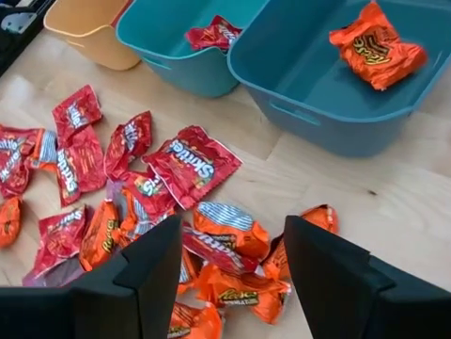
To grasp the red candy packet at (193, 163), the gripper must open about 6.7 cm.
The camera is separated from the orange wrapper at (383, 59) by 25.7 cm.
